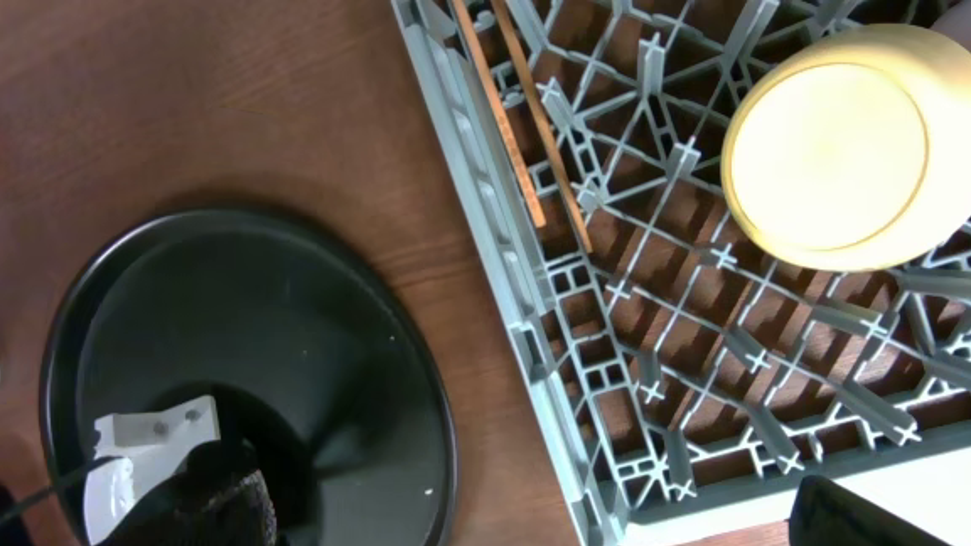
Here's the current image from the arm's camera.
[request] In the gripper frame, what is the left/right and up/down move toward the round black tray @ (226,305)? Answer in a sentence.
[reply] It's 23.7 centimeters left and 10.8 centimeters down in the gripper's frame.
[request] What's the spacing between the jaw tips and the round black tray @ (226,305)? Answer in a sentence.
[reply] The gap is 40.5 centimeters.
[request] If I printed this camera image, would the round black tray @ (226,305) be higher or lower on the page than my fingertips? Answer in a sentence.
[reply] The round black tray @ (226,305) is higher in the camera image.
